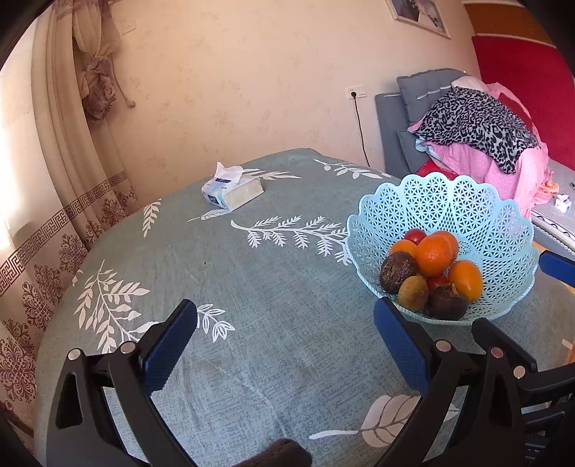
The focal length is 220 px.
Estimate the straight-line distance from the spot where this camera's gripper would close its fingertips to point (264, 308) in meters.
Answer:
0.108

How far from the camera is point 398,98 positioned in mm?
1225

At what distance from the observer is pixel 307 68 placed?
1.076 metres

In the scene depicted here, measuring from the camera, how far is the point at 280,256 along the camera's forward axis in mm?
294

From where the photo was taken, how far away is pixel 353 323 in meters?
0.184

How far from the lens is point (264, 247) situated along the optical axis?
31.8 centimetres

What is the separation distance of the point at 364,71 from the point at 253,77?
81.2 cm

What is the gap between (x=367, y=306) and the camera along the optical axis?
195 mm

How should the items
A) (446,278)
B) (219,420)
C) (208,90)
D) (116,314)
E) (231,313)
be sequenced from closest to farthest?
1. (219,420)
2. (446,278)
3. (231,313)
4. (116,314)
5. (208,90)

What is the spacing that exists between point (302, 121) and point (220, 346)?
133.1 centimetres

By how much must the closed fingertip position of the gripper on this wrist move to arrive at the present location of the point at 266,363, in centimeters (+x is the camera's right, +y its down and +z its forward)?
(-1.6, 7.6, 4.0)

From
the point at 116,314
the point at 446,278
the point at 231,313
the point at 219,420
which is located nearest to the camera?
the point at 219,420

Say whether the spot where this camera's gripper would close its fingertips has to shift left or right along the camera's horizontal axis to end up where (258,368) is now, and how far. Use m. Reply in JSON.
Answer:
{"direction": "left", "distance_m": 0.023}

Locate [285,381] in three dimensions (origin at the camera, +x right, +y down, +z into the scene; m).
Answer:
(0.000, 0.117, 0.153)

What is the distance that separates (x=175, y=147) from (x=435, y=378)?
130.5 cm

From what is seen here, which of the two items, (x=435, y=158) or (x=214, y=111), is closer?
(x=214, y=111)

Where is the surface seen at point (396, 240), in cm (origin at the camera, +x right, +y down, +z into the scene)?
(13.7, 0.3, 24.8)

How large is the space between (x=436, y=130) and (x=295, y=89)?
0.946 metres

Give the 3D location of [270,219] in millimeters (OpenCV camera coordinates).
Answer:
(-26, -31, 380)

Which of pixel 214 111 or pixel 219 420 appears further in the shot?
pixel 214 111

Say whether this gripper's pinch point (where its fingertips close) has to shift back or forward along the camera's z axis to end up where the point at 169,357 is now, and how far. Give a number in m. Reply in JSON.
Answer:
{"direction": "back", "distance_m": 0.057}

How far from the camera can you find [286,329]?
7.79 inches

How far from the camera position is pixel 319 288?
0.761 ft

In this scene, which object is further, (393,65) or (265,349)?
(393,65)

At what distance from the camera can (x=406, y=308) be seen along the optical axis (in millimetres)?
144

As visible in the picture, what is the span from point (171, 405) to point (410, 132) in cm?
169.2

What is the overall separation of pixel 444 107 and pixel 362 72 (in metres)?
0.634
